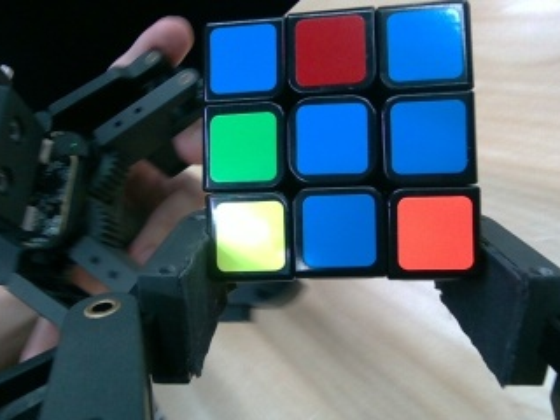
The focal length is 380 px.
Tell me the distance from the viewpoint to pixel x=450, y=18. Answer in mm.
78 mm.

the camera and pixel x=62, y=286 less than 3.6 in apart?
No.

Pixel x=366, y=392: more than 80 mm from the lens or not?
Yes.

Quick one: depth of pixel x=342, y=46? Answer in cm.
8.1 cm.

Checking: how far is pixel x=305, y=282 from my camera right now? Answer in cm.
24.6 cm.

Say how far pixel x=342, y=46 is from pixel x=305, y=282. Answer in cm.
18.5 cm.

